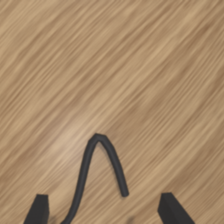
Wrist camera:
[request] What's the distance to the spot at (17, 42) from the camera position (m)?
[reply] ~0.13 m
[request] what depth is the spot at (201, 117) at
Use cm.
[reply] ~16 cm
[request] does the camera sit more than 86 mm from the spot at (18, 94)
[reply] Yes
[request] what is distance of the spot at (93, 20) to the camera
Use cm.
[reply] ~14 cm
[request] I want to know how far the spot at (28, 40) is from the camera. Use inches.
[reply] ~5 in
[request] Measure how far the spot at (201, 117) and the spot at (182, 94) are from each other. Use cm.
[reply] ~3 cm
